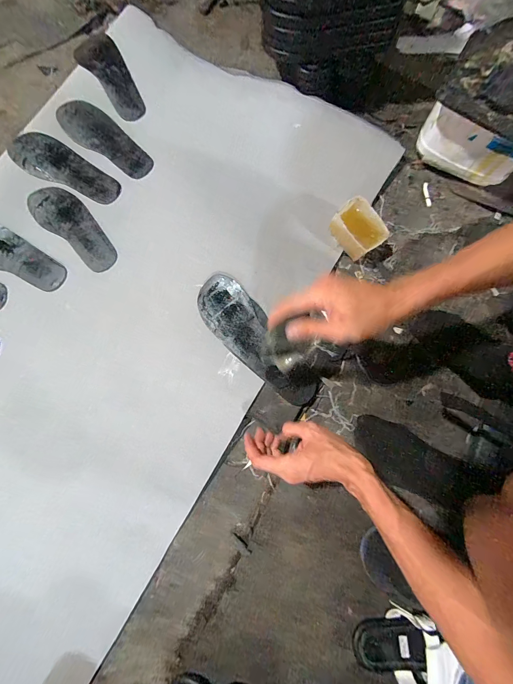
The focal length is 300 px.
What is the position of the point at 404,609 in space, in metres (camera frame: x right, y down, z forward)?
(0.217, 0.392, 0.445)

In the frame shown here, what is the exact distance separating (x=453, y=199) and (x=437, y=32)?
46.3 centimetres

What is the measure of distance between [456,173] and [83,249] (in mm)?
791

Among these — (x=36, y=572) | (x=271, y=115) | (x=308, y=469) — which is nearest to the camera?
(x=308, y=469)

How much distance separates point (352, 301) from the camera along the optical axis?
360 millimetres

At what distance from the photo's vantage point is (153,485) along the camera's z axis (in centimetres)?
52.2

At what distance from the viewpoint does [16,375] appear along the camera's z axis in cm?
55.7

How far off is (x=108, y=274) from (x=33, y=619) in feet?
1.913

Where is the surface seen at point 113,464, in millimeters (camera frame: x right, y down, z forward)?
(-244, 209, 520)

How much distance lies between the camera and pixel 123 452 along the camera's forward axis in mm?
524

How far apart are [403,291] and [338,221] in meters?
0.277

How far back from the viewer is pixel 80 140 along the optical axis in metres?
0.648

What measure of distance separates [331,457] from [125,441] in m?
0.350

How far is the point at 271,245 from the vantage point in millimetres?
589

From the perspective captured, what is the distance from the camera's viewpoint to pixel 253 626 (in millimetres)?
483

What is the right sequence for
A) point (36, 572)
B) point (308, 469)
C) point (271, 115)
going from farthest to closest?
point (271, 115), point (36, 572), point (308, 469)

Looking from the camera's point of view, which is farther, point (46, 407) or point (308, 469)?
point (46, 407)

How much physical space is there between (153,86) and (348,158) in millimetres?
453

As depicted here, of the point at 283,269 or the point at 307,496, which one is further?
the point at 283,269

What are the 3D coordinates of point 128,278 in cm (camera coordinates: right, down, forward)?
(-24.7, -12.3, 58.8)

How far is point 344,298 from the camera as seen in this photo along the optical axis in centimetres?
36.2

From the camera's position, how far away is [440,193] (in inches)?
25.51
